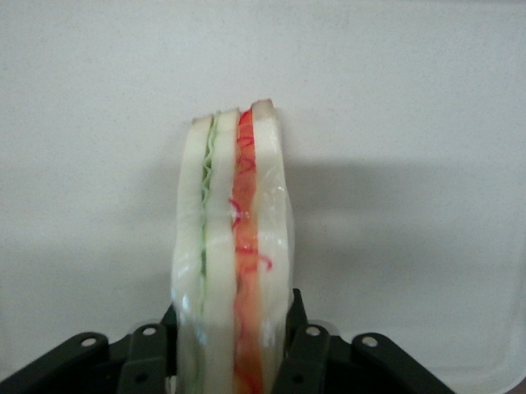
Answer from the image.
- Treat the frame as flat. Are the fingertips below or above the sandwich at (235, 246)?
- Below.
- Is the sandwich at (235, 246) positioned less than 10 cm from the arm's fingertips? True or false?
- True.
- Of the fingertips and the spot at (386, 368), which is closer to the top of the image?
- The fingertips.
